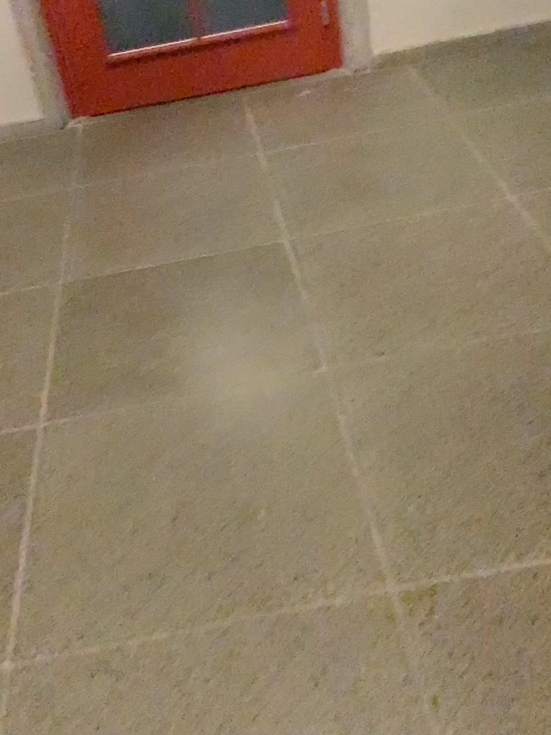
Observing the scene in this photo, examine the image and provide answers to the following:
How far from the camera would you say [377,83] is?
3.73 m

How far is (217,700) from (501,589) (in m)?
0.52

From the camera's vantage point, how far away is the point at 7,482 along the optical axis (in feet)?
6.87

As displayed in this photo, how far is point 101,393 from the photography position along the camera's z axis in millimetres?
2307

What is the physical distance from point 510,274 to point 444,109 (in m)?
1.18

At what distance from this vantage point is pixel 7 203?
3.32m

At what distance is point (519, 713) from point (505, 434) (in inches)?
25.7

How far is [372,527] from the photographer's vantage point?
1.84 meters

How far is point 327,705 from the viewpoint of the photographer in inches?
61.2

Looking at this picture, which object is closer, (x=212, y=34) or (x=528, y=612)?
(x=528, y=612)

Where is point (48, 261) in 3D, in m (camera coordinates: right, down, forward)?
(-0.71, -0.33, 2.91)

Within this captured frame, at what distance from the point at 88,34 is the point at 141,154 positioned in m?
0.60

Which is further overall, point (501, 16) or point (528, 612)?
point (501, 16)

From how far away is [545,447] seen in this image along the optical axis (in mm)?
1957

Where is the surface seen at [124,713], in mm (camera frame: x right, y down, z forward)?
(-250, 569, 1598)

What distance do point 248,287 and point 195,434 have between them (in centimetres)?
61

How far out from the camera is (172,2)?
12.1 ft

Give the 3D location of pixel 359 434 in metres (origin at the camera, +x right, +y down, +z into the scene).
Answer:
(0.18, 0.14, 2.07)

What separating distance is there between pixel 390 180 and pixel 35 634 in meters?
1.86

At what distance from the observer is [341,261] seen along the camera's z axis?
2.66 m
